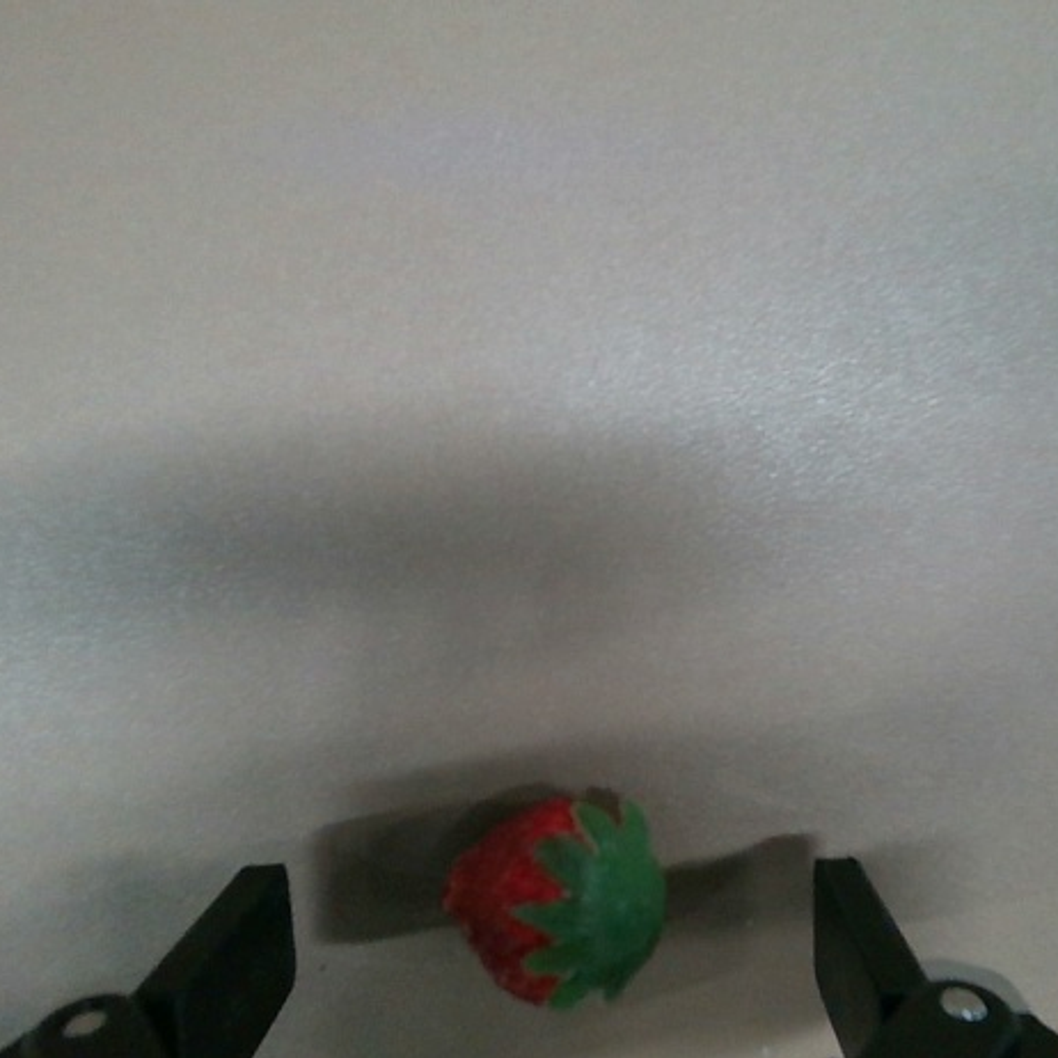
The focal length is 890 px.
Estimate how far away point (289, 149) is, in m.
0.146
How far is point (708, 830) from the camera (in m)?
0.158
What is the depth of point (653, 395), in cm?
15.1
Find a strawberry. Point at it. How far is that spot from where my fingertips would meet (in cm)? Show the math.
Where the fingertips would meet: pixel (554, 875), depth ≈ 16.4 cm
Strawberry: pixel (553, 898), depth ≈ 13.4 cm
Ahead = object depth - fingertip depth = 13.4 - 16.4 = -3.0 cm
Right of the fingertips ≈ 0.2 cm
Down from the fingertips ≈ -0.7 cm
Distance = √(ahead² + right² + down²) = √((-3.0)² + 0.2² + (-0.7)²) = 3.1 cm
